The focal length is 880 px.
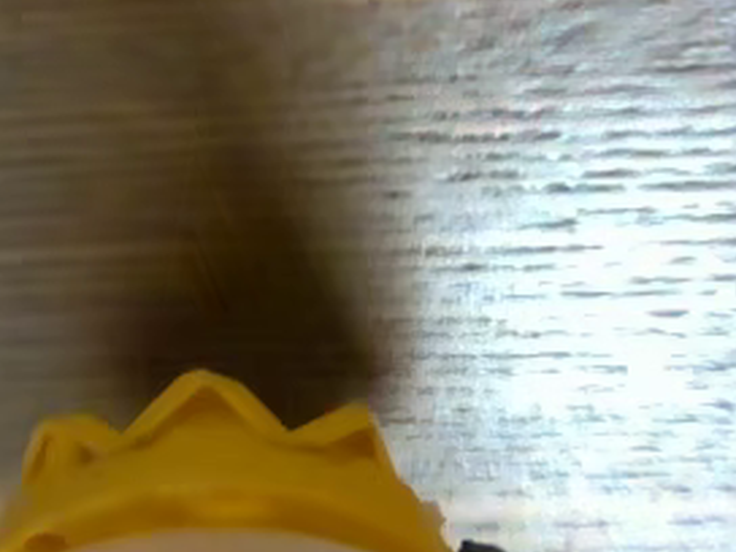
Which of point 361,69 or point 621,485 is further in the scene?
point 621,485

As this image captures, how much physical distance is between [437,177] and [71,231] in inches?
1.47

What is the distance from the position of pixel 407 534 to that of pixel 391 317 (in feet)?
0.084

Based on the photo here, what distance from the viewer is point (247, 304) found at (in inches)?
3.78

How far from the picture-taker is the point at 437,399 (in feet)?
0.356

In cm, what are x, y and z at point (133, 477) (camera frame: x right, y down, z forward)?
(-2.1, 1.8, 7.6)

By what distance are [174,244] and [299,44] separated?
25 mm

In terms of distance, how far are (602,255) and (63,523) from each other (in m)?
0.061

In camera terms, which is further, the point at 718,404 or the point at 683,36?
the point at 718,404

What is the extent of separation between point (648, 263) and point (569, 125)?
20mm

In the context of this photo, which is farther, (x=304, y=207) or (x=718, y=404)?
(x=718, y=404)

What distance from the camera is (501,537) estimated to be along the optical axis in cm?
12.6

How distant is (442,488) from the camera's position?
0.118 meters

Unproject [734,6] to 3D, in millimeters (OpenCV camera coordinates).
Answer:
(31, -24, 85)

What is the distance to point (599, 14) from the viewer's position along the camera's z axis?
0.083m

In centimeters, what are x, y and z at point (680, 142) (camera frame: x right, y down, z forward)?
(2.9, -1.3, 9.2)

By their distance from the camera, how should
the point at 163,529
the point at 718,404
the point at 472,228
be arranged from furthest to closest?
the point at 718,404 > the point at 472,228 > the point at 163,529

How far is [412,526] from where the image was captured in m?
0.085

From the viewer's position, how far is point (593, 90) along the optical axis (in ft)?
0.286

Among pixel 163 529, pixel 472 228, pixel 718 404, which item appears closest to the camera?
pixel 163 529

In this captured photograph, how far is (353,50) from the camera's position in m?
0.081

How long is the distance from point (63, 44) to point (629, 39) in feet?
0.167

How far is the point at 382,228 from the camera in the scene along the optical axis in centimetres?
9.3
